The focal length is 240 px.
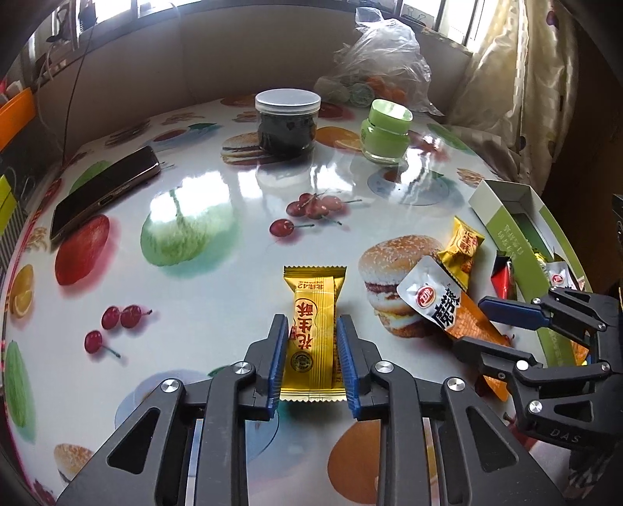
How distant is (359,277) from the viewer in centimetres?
16.3

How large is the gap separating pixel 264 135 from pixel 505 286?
277 millimetres

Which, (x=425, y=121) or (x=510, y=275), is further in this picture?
(x=425, y=121)

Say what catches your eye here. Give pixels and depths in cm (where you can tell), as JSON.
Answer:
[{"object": "green jar", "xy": [386, 132], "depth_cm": 21.9}, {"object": "dark jar", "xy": [287, 121], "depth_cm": 21.2}, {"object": "yellow bar", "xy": [315, 331], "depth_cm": 12.0}, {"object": "phone", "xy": [104, 191]}, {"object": "plastic bag", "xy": [382, 66], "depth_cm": 29.2}, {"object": "table", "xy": [194, 195], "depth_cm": 19.5}]

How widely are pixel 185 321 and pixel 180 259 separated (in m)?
0.049

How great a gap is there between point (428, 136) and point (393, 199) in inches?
8.54

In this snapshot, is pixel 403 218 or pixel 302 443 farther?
pixel 403 218

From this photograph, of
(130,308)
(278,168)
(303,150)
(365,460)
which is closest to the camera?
(365,460)

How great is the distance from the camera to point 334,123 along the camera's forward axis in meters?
0.301

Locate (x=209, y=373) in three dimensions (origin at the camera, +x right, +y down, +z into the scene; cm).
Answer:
(-5.8, 6.5, 11.9)

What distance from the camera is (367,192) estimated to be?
21.7 cm

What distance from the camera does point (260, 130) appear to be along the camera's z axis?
22.9 cm

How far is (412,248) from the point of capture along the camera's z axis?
7.22 inches

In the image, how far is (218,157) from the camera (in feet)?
0.759

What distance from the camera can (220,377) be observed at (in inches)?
2.84

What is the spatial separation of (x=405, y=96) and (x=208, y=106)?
1.149 ft

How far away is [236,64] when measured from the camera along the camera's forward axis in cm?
32.1

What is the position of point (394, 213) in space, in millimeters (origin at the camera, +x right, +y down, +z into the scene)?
(76, -44, 205)
